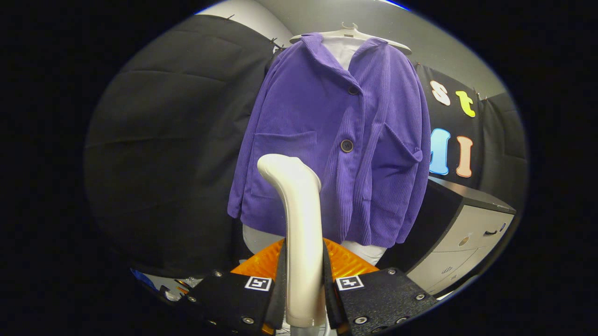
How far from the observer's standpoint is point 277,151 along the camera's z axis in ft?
0.921

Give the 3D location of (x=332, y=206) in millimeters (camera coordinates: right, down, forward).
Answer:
(46, 60, 235)

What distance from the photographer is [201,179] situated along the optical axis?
66.8cm

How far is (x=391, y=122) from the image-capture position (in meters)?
0.223

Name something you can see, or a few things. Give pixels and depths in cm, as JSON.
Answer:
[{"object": "white garment", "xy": [369, 252], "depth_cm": 25.1}]

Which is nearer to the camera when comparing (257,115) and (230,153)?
(257,115)

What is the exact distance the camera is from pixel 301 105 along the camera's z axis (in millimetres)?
269

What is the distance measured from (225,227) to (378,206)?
896mm

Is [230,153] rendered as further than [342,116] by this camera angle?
Yes

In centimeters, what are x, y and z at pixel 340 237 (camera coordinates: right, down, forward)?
(5.8, 11.5, 22.0)

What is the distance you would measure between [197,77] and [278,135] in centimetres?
67.6

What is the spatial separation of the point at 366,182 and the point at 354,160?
4.2cm

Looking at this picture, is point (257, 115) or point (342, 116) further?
point (257, 115)

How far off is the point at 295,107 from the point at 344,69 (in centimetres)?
13.3

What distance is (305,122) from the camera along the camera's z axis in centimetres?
26.9

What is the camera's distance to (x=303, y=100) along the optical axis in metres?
0.266

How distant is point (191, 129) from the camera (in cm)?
56.1

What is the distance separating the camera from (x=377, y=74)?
0.217 metres
